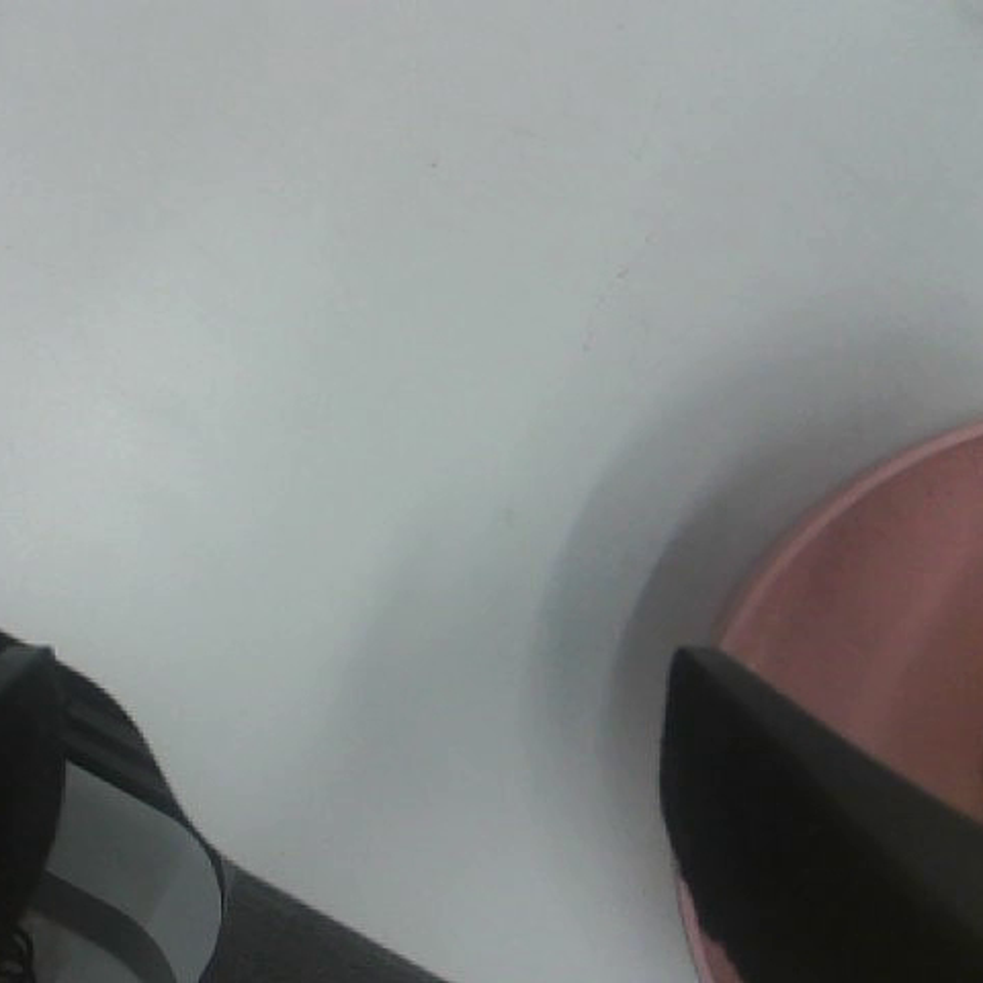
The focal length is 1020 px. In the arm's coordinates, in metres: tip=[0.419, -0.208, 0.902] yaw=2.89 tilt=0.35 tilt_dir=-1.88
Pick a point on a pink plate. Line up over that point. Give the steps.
Pink plate: pixel (879, 617)
Where the gripper would land: (341, 561)
Gap right in the picture ~ 0.136 m
Gap up in the picture ~ -0.011 m
Picture right, in the arm's axes = (cos(yaw), sin(yaw)) = (cos(2.89), sin(2.89)) = (-0.969, 0.249)
Picture up, in the arm's axes = (-sin(yaw), cos(yaw)) = (-0.249, -0.969)
Move = gap right * picture right + gap up * picture up = 0.136 * (-0.969, 0.249) + (-0.011) * (-0.249, -0.969) = (-0.129, 0.045) m
New position = tip + move = (0.419, -0.208) + (-0.129, 0.045) = (0.290, -0.163) m
Distance to move = sqrt((-0.129)**2 + 0.045**2) = 0.137 m
Lined up already (within 0.02 m)? 0.137 >= 0.02, so no
